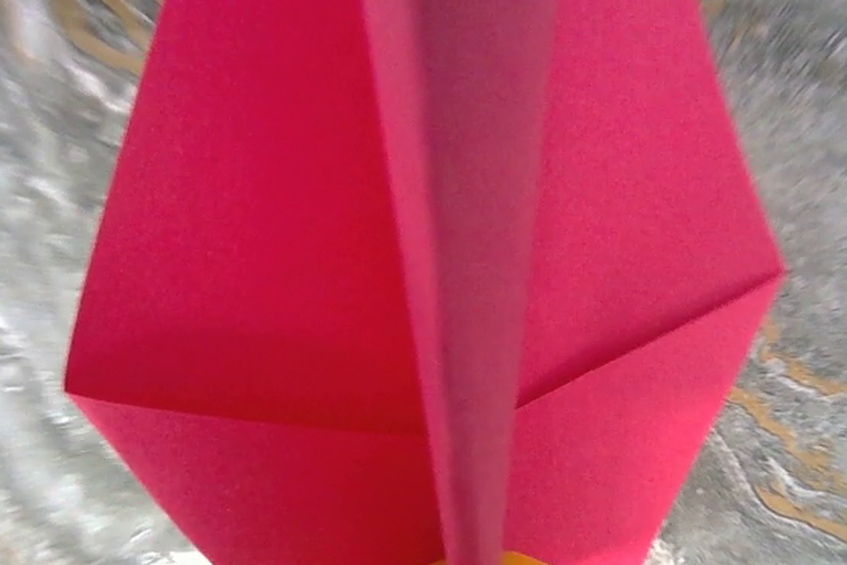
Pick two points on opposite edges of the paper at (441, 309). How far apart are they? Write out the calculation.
Actual size ≈ 8.1 cm
Endpoints: (104, 212), (724, 392)
Size in the image = √((724 − 104)² + (392 − 212)²) = 646 px
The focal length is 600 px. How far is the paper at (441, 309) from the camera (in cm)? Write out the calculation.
Distance from the camera = focal length × actual size / size in the image = 600 × 8.1 / 646 = 7.5 cm
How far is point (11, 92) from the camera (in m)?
0.08
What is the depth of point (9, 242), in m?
0.09
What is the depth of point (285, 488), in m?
0.07
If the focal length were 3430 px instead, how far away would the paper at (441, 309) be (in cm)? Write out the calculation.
Distance from the camera = focal length × actual size / size in the image = 3430 × 8.1 / 646 = 43.0 cm
